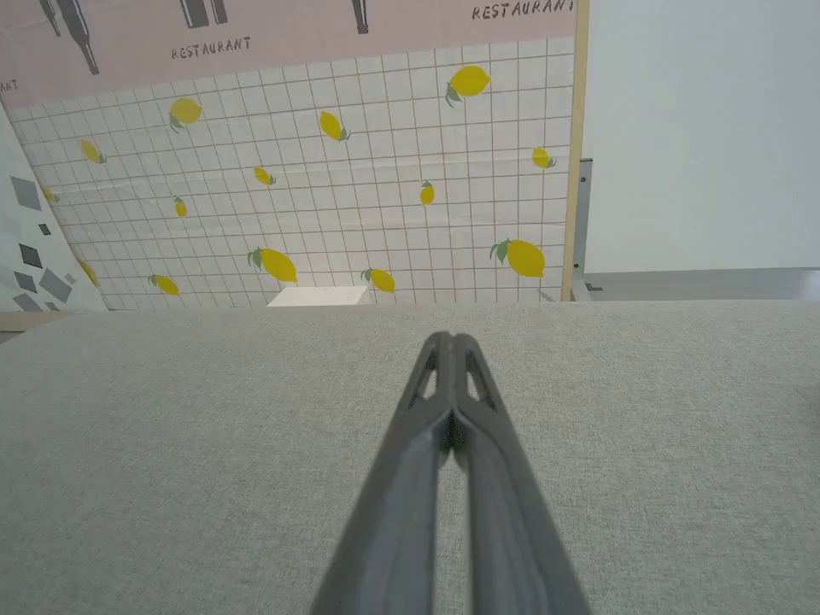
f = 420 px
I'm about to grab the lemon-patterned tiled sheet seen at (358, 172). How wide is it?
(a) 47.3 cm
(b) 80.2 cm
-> a
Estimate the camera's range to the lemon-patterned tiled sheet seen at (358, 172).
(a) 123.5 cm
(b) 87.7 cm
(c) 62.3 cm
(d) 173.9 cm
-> b
